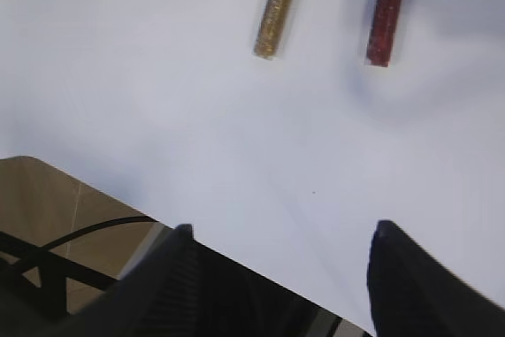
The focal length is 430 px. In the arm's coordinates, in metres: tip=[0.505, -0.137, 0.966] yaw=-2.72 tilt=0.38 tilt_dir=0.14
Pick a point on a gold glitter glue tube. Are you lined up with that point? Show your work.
Gold glitter glue tube: at (271, 18)
Spot straight below the gripper: (372, 102)
Gap right in the picture ≈ -0.065 m
Gap up in the picture ≈ 0.050 m
Picture right, in the arm's axes = (cos(yaw), sin(yaw)) = (cos(-2.72), sin(-2.72)) = (-0.912, -0.409)
Picture up, in the arm's axes = (-sin(yaw), cos(yaw)) = (0.409, -0.912)
Move = gap right × picture right + gap up × picture up = -0.065 × (-0.912, -0.409) + 0.050 × (0.409, -0.912) = (0.080, -0.019) m
Target = tip + move = (0.505, -0.137) + (0.080, -0.019) = (0.585, -0.156) m
Length of the move = √(0.080² + (-0.019)²) = 0.082 m
Lined up (within 0.02 m)? 0.082 ≥ 0.02, so no
